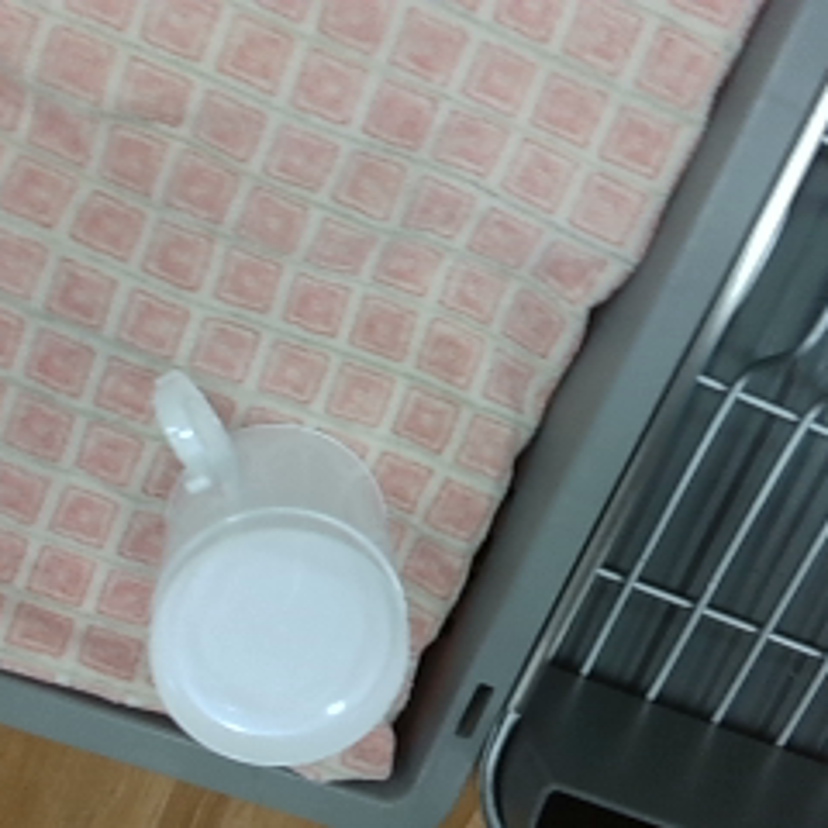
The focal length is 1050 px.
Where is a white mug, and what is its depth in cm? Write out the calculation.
Position in the image: (281, 619)
Edge pixels: (162, 567), (393, 573)
Span in the image = √((393 − 162)² + (573 − 567)²) = 231 px
Actual span ≈ 5.9 cm
Distance from the camera = focal length × actual span ÷ span in the image = 1050 × 5.9 ÷ 231 = 26.8 cm
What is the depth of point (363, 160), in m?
0.312
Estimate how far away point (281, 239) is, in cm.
31.4
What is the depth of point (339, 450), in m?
0.335
